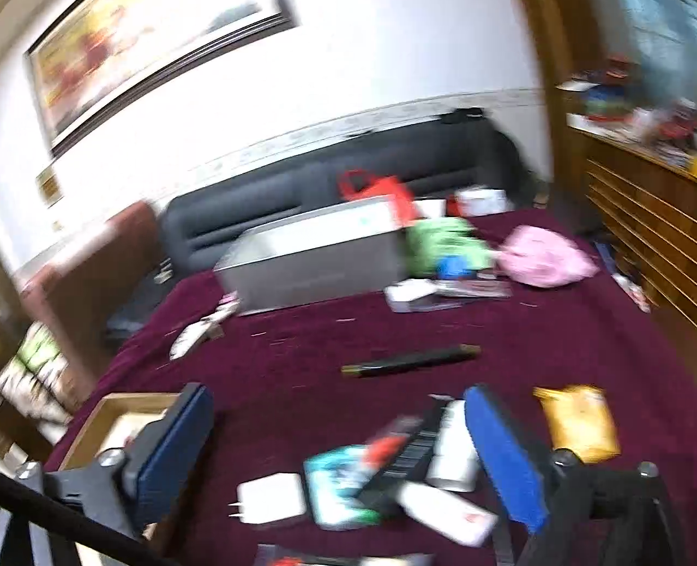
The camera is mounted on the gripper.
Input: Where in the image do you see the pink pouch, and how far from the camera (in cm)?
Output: 545,258, 42.4 centimeters
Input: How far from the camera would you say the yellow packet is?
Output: 22.1 centimeters or so.
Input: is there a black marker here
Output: Yep
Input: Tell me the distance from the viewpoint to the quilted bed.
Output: I don't see a quilted bed.
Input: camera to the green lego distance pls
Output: This photo doesn't show any green lego.
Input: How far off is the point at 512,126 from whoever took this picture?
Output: About 146.4 centimeters.
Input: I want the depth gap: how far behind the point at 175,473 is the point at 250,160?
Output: The point at 250,160 is farther by 155.6 centimeters.
